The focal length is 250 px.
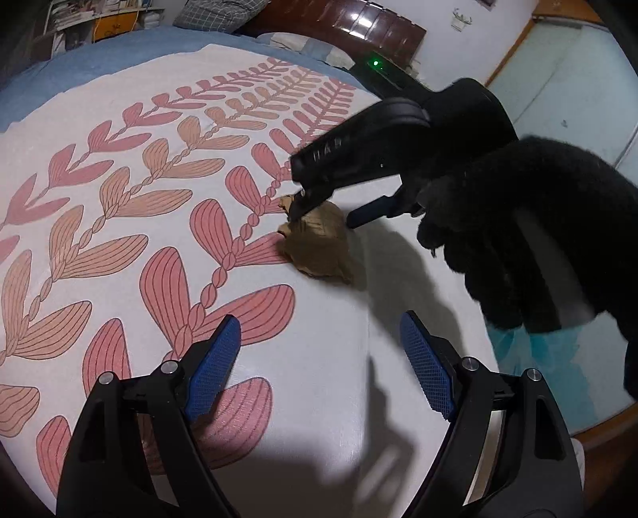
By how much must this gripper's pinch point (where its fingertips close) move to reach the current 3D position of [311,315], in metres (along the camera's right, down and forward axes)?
(-0.004, 0.003, 0.020)

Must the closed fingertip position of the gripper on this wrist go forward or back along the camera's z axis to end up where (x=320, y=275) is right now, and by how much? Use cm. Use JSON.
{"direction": "forward", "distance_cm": 4.5}

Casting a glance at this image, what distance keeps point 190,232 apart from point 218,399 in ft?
0.390

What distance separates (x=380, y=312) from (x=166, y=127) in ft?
1.078

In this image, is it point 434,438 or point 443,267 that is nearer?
point 434,438

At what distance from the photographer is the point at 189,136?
24.9 centimetres

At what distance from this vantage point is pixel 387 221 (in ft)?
0.866

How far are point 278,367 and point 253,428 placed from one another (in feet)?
0.120

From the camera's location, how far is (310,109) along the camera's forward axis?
46.8cm

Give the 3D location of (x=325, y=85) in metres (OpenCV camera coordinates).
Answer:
(0.024, -0.537, 0.643)

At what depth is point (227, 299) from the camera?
0.138m

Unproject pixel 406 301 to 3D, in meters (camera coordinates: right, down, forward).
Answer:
(0.075, 0.039, 0.197)

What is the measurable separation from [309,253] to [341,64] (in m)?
1.415

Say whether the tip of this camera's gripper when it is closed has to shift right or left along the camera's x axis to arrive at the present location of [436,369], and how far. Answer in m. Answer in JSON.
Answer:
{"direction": "right", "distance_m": 0.042}

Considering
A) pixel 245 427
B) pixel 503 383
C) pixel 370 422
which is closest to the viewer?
pixel 503 383

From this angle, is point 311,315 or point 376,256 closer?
point 311,315

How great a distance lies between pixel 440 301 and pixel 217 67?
728mm

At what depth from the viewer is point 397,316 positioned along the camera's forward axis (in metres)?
0.181

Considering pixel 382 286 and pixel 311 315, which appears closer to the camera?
pixel 311 315

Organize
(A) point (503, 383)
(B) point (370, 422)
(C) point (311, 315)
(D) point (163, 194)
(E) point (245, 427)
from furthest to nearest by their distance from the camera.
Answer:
(D) point (163, 194) → (C) point (311, 315) → (B) point (370, 422) → (E) point (245, 427) → (A) point (503, 383)

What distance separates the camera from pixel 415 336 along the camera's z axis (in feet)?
0.315

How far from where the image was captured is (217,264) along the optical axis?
153mm

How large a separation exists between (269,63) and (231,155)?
66.9 centimetres

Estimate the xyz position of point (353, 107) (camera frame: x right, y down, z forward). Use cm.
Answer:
(9.9, -41.1, 58.8)

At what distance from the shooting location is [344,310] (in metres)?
0.163

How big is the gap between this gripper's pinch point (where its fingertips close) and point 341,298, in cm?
4.3

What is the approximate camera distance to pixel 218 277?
0.483 ft
